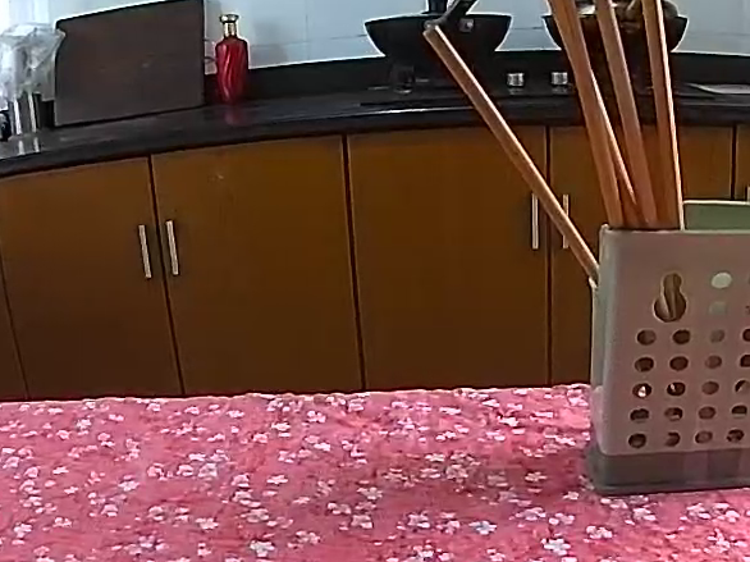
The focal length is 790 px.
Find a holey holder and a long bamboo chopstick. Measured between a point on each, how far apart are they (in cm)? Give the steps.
Holey holder: at (718, 320), depth ≈ 36.8 cm
Long bamboo chopstick: at (490, 118), depth ≈ 32.5 cm
Gap in the image plane ≈ 13.9 cm
Depth gap = 36.8 - 32.5 = 4.3 cm
Total distance = √(gap in the image plane² + depth gap²) = √(13.9² + 4.3²) = 14.5 cm
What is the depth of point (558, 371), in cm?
159.5
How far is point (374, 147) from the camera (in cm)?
138.9
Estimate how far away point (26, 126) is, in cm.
172.3
